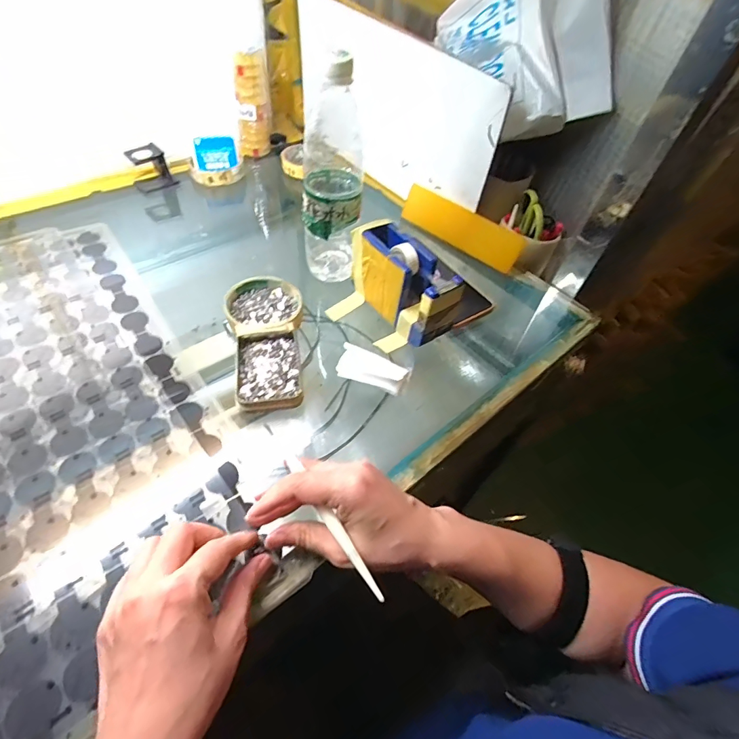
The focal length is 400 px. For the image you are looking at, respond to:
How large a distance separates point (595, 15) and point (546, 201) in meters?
0.214

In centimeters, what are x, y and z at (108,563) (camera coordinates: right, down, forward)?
(-18.5, 13.7, 28.7)

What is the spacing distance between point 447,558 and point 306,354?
43.3 cm

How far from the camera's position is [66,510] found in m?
0.307

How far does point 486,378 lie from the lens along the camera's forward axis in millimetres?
666

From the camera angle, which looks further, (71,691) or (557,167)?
(557,167)

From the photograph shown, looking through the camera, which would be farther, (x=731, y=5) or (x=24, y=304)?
(x=24, y=304)

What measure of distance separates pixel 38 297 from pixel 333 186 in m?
0.349

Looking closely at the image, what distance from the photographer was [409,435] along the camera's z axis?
0.828 metres

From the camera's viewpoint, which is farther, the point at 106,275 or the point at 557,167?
the point at 557,167

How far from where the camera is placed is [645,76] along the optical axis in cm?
43.5

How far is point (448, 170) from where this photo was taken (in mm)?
567

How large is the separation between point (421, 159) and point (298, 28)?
323mm

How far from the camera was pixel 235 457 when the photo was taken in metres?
0.347

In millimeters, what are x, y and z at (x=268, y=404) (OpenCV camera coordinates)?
(-93, 32, 374)

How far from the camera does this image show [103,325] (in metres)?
0.428

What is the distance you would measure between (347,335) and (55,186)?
18.84 inches

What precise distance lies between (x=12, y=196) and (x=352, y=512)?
0.656 meters

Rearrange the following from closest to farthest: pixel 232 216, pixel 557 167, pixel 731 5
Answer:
pixel 731 5 < pixel 557 167 < pixel 232 216

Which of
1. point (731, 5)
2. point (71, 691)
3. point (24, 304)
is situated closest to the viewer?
point (71, 691)

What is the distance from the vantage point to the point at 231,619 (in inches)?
9.66

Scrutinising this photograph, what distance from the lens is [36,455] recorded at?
1.097 feet

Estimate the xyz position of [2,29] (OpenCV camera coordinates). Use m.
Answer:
(-0.494, -0.457, 0.545)
